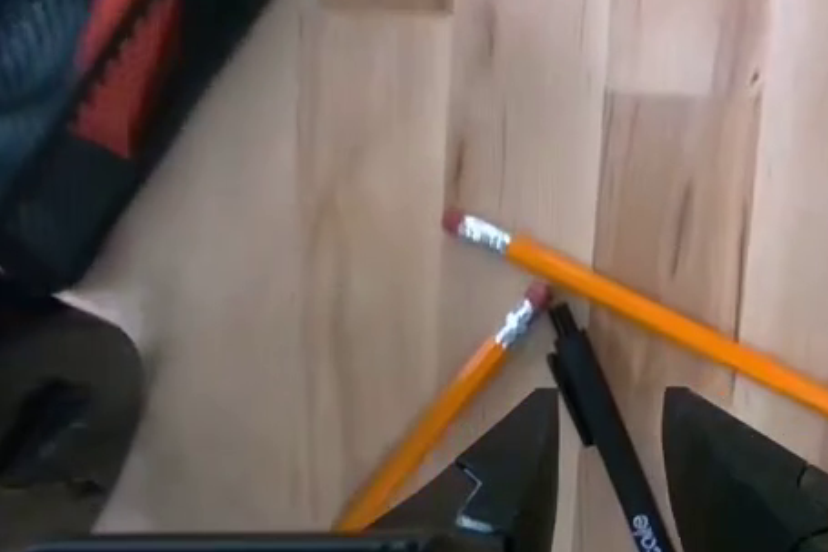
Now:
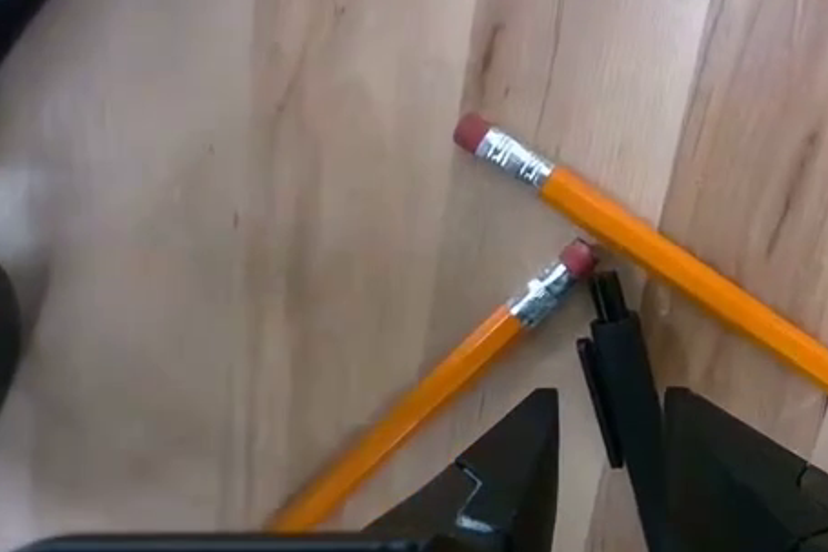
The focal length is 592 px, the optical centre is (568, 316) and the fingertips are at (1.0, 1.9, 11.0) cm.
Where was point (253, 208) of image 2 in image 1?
[303, 291]
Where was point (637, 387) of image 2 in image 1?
[595, 384]
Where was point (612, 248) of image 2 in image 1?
[562, 287]
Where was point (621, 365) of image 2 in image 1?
[581, 369]
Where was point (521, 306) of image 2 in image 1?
[502, 335]
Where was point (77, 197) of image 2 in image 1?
[178, 302]
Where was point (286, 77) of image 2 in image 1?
[321, 198]
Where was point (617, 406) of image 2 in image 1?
[581, 399]
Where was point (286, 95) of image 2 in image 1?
[320, 212]
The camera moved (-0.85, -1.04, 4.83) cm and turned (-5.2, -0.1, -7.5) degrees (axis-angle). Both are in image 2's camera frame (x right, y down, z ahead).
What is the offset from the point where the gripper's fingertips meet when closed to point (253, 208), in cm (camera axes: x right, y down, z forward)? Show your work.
Match in image 1: (303, 291)
Lens distortion: small
With the camera's turn undone = (303, 291) rotated by (5.2, 0.1, 7.5) degrees = (311, 202)
Parallax in x = 311 - 253 = 58 px
Pixels from centre = 311 - 568 = -257 px
Depth = (focal length * move right - pixels from centre * move ahead) / parallax = (592 * (-0.85) - (-257) * 4.83) / 58 = (-503.2 - (-1241.31)) / 58 = 738.11 / 58 = 12.7 cm
Right of the camera = (x - centre x) * depth / focal length = (253 - 568) * 12.7 / 592 = -6.8 cm
Down from the camera = (y - centre y) * depth / focal length = (208 - 316) * 12.7 / 592 = -2.3 cm
From the fingertips = (right, down, depth) - fingertips = (-6.8, -2.3, 12.7) - (1.0, 1.9, 11.0) = (-7.8, -4.2, 1.7) cm
Between the fingers? no
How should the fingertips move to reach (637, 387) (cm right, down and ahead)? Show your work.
Match in image 1: (595, 384)
Lens distortion: small
With the camera's turn undone = (595, 384) rotated by (5.2, 0.1, 7.5) degrees = (590, 333)
Parallax in y = 333 - 387 = -54 px
Pixels from centre = 333 - 316 = 17 px
Depth = (focal length * move down - pixels from centre * move ahead) / parallax = (592 * (-1.04) - 17 * 4.83) / (-54) = (-615.68 - 82.11) / (-54) = -697.79 / (-54) = 12.9 cm
Right of the camera = (x - centre x) * depth / focal length = (637 - 568) * 12.9 / 592 = 1.5 cm
Down from the camera = (y - centre y) * depth / focal length = (387 - 316) * 12.9 / 592 = 1.5 cm
From the fingertips = (right, down, depth) - fingertips = (1.5, 1.5, 12.9) - (1.0, 1.9, 11.0) = (0.5, -0.4, 1.9) cm
Between the fingers? no
